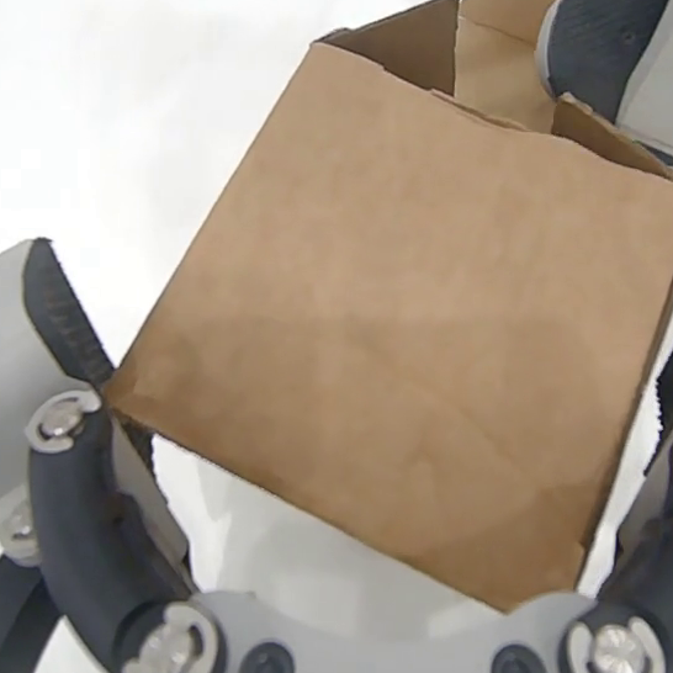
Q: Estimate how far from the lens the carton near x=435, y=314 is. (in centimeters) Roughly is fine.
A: 10 centimeters
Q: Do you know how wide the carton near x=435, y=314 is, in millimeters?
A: 81 millimeters
